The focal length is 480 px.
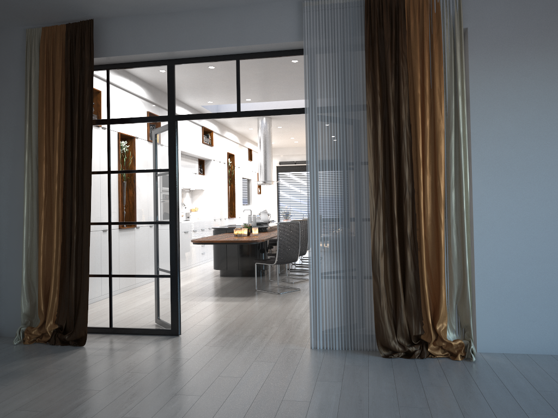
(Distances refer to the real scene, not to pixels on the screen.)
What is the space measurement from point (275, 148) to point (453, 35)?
1336 cm

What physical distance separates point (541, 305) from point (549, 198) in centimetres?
86

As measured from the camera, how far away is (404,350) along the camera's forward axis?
3.87m

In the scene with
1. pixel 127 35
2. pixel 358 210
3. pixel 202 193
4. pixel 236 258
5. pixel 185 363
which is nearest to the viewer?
pixel 185 363

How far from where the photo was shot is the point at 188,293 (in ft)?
23.1

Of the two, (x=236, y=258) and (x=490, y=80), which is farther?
(x=236, y=258)

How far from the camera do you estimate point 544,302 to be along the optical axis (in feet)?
12.8

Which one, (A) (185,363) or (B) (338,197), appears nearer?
(A) (185,363)

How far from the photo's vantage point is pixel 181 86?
4.73 metres

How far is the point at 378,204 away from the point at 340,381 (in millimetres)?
1420

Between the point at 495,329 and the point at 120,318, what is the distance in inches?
136

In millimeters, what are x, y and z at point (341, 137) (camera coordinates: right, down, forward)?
(538, -504, 4165)

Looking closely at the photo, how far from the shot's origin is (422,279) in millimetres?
3905

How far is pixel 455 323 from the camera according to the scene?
3956 millimetres

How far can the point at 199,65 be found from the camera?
4.70 meters

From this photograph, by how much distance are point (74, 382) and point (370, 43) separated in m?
3.51

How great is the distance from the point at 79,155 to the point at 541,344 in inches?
171

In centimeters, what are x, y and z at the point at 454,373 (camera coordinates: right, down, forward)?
(127, 128, 349)

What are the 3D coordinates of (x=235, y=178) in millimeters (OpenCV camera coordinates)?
(-1224, -506, 13482)

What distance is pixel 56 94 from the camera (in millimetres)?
4616

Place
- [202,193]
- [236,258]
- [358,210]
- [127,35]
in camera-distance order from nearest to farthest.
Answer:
1. [358,210]
2. [127,35]
3. [236,258]
4. [202,193]

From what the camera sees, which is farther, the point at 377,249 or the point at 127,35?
the point at 127,35

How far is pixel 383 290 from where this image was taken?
3.91m
